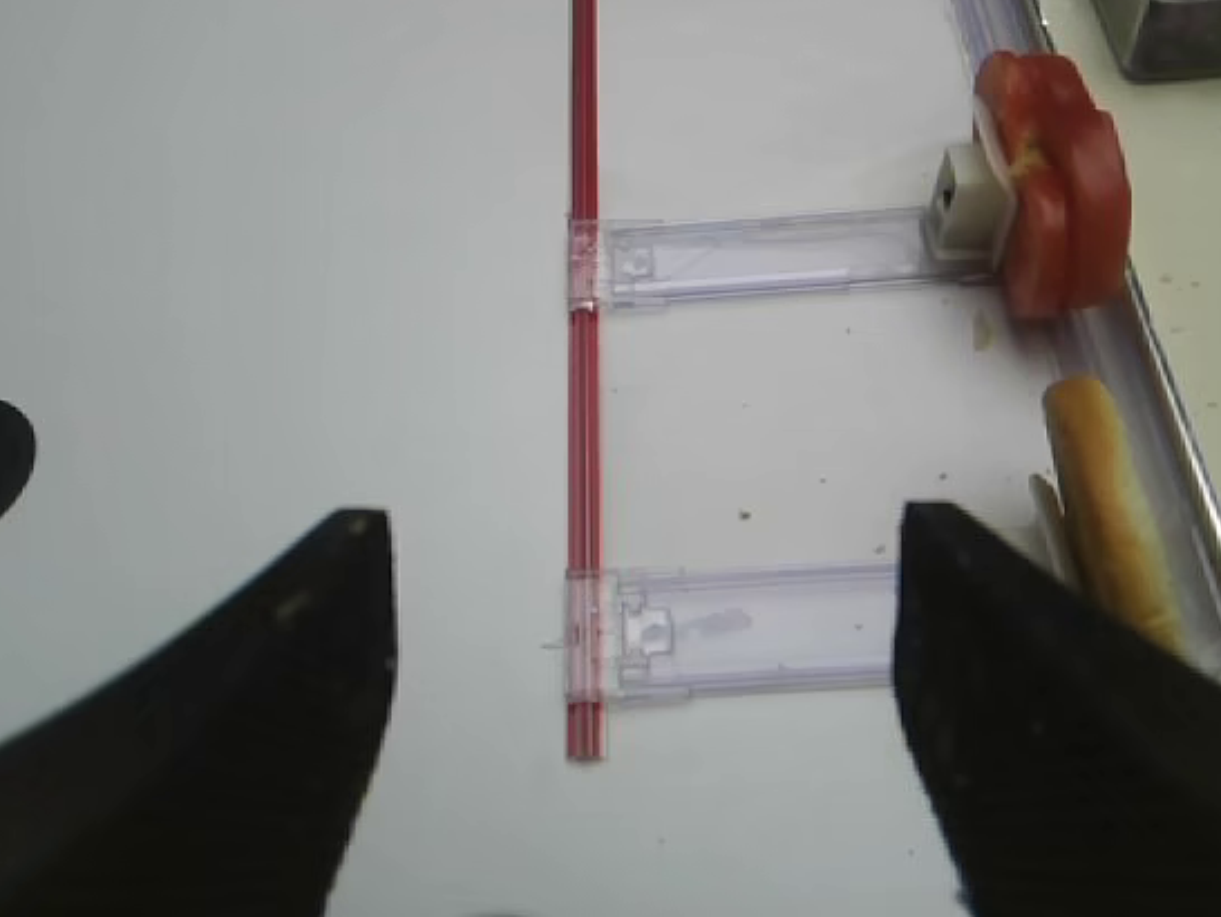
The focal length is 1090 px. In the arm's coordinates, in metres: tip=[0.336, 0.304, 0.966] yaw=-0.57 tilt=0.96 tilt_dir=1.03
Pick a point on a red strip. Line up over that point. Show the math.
Red strip: at (582, 716)
Where the gripper would land: (671, 863)
Gap right in the image ≈ -0.025 m
Gap up in the image ≈ 0.039 m
Image right, in the arm's axes = (cos(yaw), sin(yaw)) = (cos(-0.57), sin(-0.57)) = (0.842, -0.540)
Image up, in the arm's axes = (-sin(yaw), cos(yaw)) = (0.540, 0.842)
Move = gap right × image right + gap up × image up = -0.025 × (0.842, -0.540) + 0.039 × (0.540, 0.842) = (0.000, 0.046) m
New position = tip + move = (0.336, 0.304) + (0.000, 0.046) = (0.336, 0.350) m
Distance to move = √(0.000² + 0.046²) = 0.046 m
Lined up already (within 0.02 m)? 0.046 ≥ 0.02, so no
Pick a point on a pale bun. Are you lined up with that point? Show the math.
Pale bun: at (1119, 558)
Where the gripper would land: (671, 863)
Gap right in the image ≈ 0.104 m
Gap up in the image ≈ 0.049 m
Image right, in the arm's axes = (cos(yaw), sin(yaw)) = (cos(-0.57), sin(-0.57)) = (0.842, -0.540)
Image up, in the arm's axes = (-sin(yaw), cos(yaw)) = (0.540, 0.842)
Move = gap right × image right + gap up × image up = 0.104 × (0.842, -0.540) + 0.049 × (0.540, 0.842) = (0.114, -0.015) m
New position = tip + move = (0.336, 0.304) + (0.114, -0.015) = (0.450, 0.289) m
Distance to move = √(0.114² + (-0.015)²) = 0.115 m
Lined up (within 0.02 m)? 0.115 ≥ 0.02, so no
